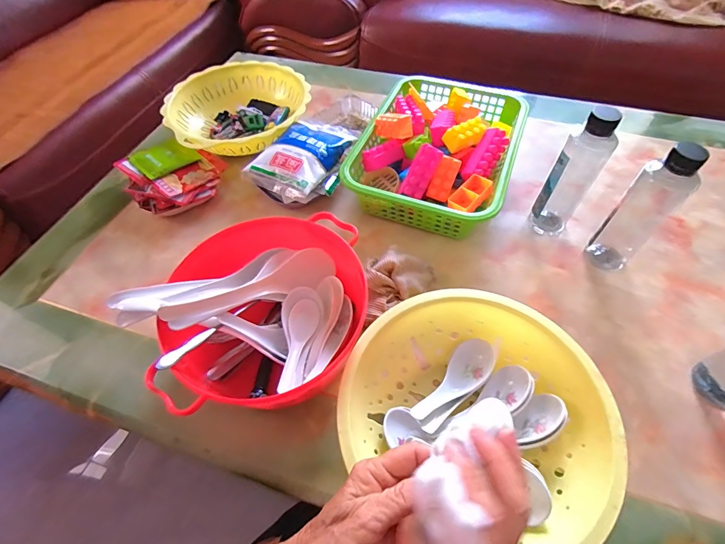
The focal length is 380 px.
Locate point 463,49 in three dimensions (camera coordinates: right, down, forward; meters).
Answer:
(0.316, -0.694, 1.173)

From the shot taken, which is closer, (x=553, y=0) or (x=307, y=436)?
(x=307, y=436)

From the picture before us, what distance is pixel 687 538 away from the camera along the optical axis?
339 mm

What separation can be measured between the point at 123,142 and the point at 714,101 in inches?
56.50

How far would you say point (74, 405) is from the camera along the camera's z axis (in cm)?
44.4

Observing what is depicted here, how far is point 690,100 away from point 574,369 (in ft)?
2.824

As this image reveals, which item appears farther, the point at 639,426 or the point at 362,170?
the point at 362,170

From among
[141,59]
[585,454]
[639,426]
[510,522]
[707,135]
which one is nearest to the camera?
[510,522]

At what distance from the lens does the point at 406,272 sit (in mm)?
472

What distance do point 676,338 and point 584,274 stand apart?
0.398ft

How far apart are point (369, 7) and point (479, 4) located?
1.143 feet

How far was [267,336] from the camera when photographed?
42.5 cm

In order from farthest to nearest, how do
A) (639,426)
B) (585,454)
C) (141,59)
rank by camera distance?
(141,59) > (639,426) > (585,454)

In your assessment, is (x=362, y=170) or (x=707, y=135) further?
(x=707, y=135)

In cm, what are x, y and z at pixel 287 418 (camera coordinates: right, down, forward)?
(-8.2, 15.8, 40.6)

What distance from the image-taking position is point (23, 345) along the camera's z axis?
47.5 cm

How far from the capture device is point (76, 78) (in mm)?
1007

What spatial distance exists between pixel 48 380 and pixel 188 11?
50.19 inches

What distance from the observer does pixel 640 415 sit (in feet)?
1.304

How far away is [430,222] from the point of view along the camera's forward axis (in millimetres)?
523

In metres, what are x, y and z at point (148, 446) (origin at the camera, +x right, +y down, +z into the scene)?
(-0.483, 0.394, 0.846)

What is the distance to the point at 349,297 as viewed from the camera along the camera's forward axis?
0.449 meters

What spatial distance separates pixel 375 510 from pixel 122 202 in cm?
61.0
